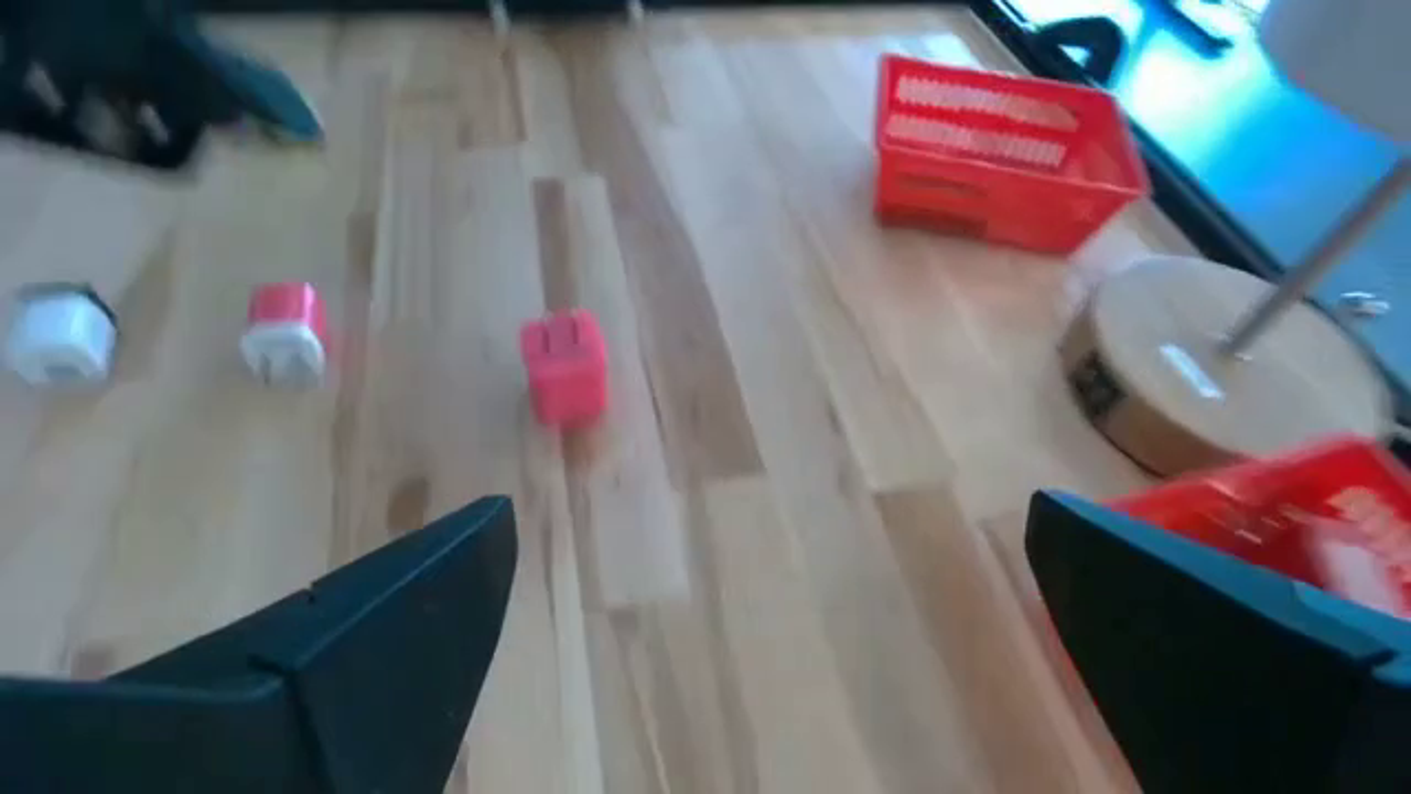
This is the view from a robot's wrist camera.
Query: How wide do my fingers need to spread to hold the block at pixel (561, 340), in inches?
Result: 1.3 inches
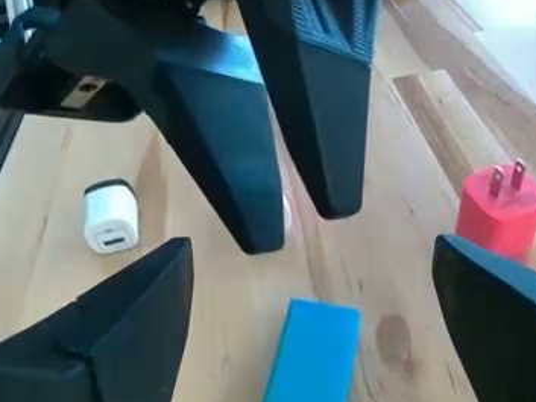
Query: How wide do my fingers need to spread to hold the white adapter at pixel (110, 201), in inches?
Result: 1.2 inches
